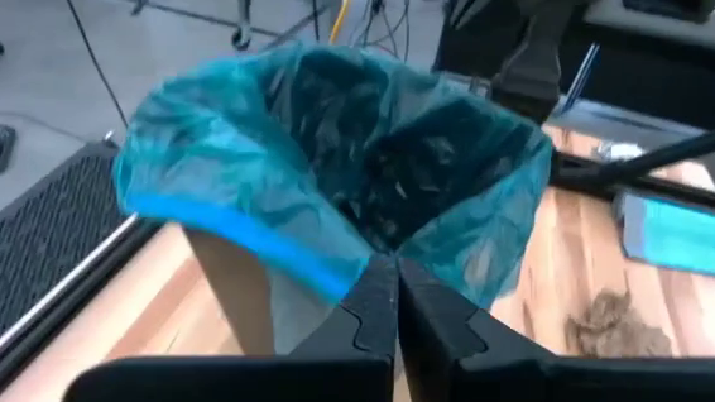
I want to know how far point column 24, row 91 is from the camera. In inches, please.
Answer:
83.3 in
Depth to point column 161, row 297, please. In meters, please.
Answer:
0.414 m
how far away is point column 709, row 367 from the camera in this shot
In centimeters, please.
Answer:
3.5 cm
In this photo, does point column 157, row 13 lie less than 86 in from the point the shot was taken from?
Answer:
no
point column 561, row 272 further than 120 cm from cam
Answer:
no
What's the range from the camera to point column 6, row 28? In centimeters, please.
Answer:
257.8 cm
